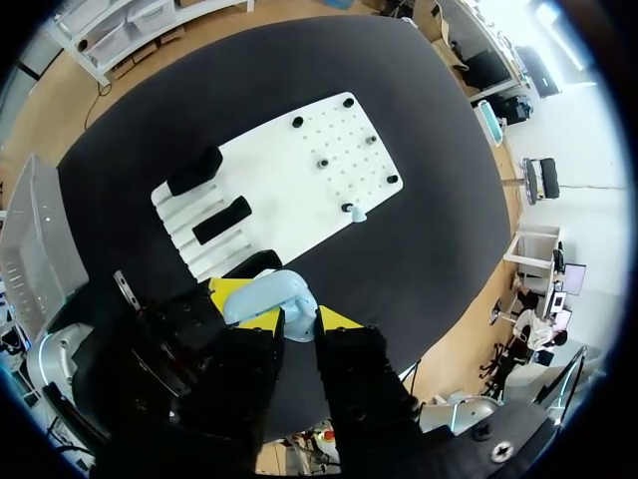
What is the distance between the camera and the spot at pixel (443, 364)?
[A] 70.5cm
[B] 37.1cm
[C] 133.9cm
[C]
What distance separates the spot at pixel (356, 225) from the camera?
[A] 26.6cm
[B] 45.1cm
[A]
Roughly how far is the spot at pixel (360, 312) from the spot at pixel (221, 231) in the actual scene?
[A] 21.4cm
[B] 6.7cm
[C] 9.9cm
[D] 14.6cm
[A]
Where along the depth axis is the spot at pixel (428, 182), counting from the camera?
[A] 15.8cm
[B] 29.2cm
[B]
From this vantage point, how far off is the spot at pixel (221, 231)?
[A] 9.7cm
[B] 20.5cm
[B]
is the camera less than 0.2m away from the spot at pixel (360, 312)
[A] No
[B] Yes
[A]
